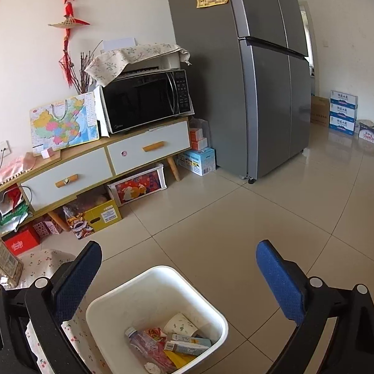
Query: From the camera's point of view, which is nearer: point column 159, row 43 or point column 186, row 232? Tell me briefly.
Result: Point column 186, row 232, I think.
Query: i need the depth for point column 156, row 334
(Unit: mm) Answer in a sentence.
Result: The camera is 408 millimeters from point column 156, row 334.
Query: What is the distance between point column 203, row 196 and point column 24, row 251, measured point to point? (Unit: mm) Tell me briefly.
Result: Approximately 1139 millimeters.
